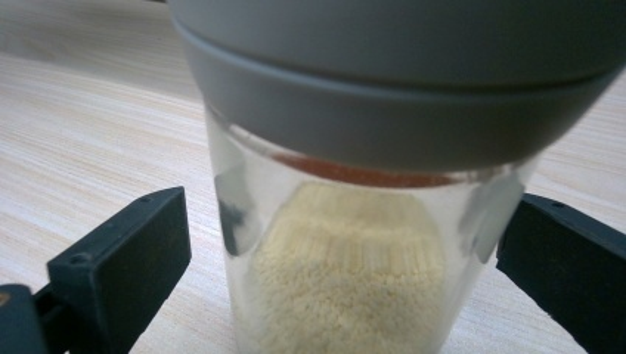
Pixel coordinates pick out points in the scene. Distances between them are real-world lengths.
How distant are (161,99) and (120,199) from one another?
0.125 metres

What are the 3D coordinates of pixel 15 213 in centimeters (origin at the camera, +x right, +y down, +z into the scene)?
(-18.8, 2.3, 20.2)

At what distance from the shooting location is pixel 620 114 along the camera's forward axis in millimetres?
305

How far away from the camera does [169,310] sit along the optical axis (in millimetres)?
168

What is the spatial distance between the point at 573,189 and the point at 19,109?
0.459 meters

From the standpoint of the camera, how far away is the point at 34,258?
0.596 feet

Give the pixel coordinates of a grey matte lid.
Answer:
[400,87]

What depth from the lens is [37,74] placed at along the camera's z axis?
0.329 m

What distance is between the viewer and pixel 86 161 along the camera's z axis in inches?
9.36

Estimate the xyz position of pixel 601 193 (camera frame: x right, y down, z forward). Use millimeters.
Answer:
(211, 12, 233)

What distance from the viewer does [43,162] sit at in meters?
0.235

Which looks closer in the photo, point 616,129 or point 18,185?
point 18,185

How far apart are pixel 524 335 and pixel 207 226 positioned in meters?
0.188

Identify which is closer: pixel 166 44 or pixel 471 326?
pixel 471 326

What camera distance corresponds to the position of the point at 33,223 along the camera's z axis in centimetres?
19.8

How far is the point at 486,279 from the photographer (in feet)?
0.616

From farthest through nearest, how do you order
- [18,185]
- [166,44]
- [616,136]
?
[166,44], [616,136], [18,185]
